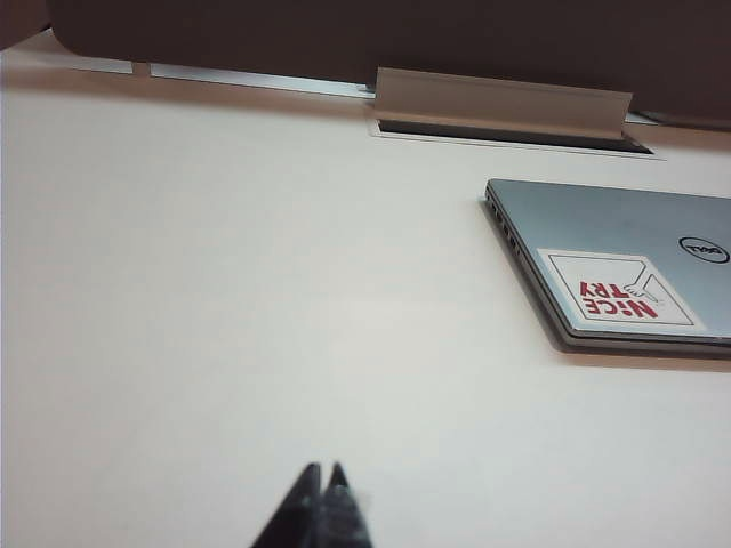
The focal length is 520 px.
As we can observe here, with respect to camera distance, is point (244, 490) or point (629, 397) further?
point (629, 397)

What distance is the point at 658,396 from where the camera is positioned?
316 mm

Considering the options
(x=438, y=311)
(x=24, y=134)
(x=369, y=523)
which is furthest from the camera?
(x=24, y=134)

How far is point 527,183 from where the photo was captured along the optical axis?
0.511 meters

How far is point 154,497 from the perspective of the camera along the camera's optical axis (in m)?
0.228

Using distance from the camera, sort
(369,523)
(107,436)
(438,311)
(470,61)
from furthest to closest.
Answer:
1. (470,61)
2. (438,311)
3. (107,436)
4. (369,523)

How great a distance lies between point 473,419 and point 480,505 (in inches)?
1.97

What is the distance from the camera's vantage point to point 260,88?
0.736 m

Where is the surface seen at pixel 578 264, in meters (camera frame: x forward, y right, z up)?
(0.393, 0.153, 0.008)

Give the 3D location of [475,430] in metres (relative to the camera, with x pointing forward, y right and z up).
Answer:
(0.278, 0.054, -0.083)

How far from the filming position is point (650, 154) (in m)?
0.693

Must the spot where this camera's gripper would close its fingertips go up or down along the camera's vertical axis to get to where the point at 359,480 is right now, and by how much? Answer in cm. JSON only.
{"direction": "down", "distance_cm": 5.9}

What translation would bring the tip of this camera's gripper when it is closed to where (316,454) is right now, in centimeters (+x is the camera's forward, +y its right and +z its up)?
(16.0, -1.9, -5.0)

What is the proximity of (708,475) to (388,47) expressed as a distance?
23.99 inches

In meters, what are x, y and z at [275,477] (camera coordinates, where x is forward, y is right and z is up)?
(0.242, -0.046, -0.094)

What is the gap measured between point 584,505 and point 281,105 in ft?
1.954

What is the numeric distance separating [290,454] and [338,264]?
17.1 centimetres

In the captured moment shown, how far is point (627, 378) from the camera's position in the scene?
12.85 inches

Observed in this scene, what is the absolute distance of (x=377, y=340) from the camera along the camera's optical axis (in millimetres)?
328

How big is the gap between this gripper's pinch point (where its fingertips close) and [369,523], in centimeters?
15.3

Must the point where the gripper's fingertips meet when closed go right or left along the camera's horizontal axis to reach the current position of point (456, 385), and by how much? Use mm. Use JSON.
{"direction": "right", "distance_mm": 57}

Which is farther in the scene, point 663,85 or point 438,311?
point 663,85

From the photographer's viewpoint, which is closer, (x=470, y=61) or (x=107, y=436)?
(x=107, y=436)

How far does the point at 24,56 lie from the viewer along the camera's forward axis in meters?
0.738

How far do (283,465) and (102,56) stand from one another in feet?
2.141

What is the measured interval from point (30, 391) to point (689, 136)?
2.849 ft

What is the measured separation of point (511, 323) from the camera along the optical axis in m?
0.358
